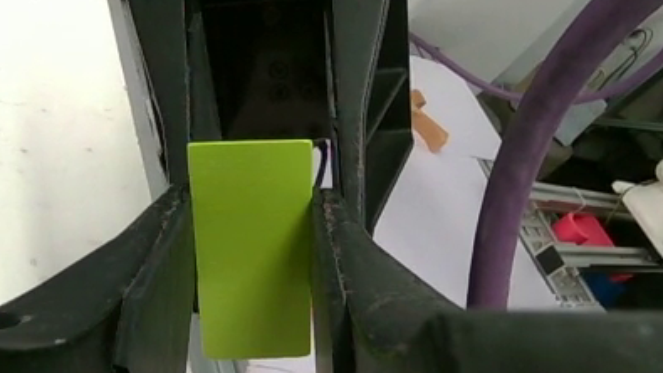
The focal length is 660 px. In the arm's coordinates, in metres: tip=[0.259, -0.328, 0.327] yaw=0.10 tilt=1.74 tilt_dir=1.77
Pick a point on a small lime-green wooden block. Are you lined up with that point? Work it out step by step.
Small lime-green wooden block: pixel (252, 273)
Where the gripper would land, going straight down: below the picture
Gap right in the picture: about 0.002 m
Gap up in the picture: about -0.015 m, ignoring height (the point only appears above the landing spot because of the viewpoint)
Picture right, in the arm's axes = (cos(yaw), sin(yaw)) = (cos(0.10), sin(0.10)) = (0.995, 0.100)
Picture up, in the arm's axes = (-sin(yaw), cos(yaw)) = (-0.100, 0.995)
Move = gap right * picture right + gap up * picture up = 0.002 * (0.995, 0.100) + (-0.015) * (-0.100, 0.995) = (0.003, -0.015) m
Goal = tip + move = (0.259, -0.328) + (0.003, -0.015) = (0.262, -0.343) m
Distance to move = sqrt(0.003^2 + (-0.015)^2) = 0.015 m
Lined up (within 0.02 m)? 0.015 < 0.02, so yes
